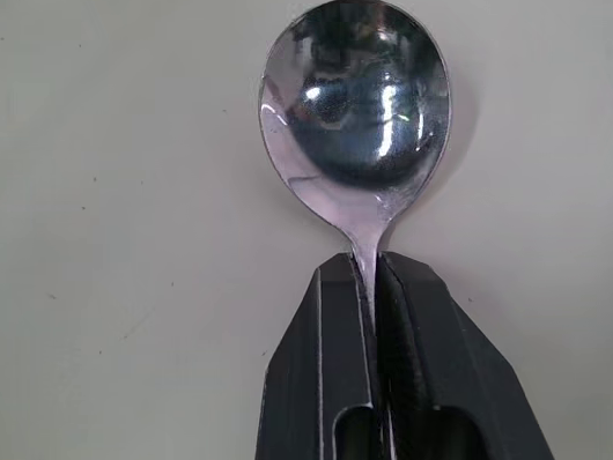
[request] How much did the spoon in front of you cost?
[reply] I can't tell the spoon's price from the photo.
[request] i need the depth for the spot at x=371, y=65
[reply] The spot at x=371, y=65 sits about 103 mm away.
[request] does the metal spoon @ x=357, y=104 sit further than 200 mm away from the lens
Yes or no?
[reply] no
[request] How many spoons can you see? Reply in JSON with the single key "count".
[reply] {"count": 1}
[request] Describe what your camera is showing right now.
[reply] A shiny metal spoon lies along the gap between my dark gripper fingers, above a pale surface with a few small dark specks.
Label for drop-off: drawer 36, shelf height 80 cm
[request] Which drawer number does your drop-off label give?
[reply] Drawer 36
